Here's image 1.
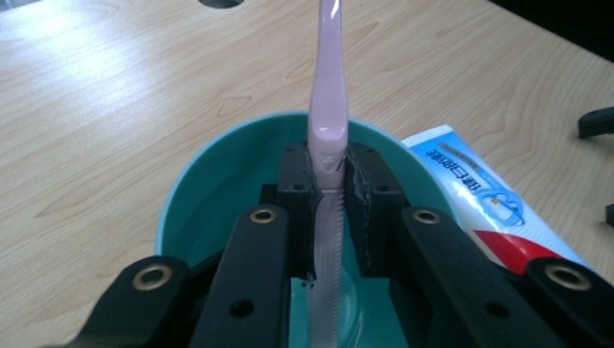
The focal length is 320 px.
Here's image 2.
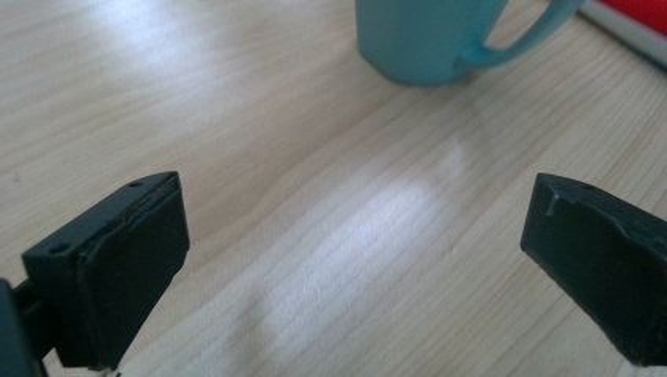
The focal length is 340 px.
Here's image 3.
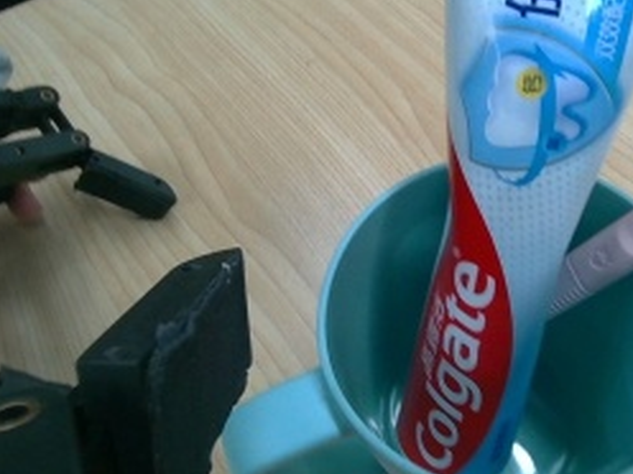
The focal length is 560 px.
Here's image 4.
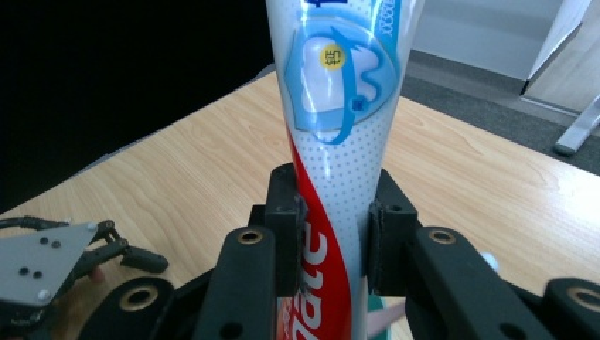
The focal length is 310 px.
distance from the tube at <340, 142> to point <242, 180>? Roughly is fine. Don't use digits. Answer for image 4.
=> Thirteen inches
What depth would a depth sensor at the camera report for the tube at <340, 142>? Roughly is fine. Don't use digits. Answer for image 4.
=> Three inches
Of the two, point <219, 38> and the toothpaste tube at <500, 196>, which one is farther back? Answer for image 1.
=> Point <219, 38>
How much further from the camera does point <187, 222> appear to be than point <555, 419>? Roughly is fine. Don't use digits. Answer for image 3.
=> Four inches
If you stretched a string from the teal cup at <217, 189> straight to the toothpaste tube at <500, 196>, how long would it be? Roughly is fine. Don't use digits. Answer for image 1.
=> Seven inches
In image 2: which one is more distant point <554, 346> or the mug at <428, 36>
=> The mug at <428, 36>
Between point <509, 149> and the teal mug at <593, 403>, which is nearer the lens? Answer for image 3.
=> Point <509, 149>
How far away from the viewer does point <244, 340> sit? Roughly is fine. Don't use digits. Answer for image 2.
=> Five inches
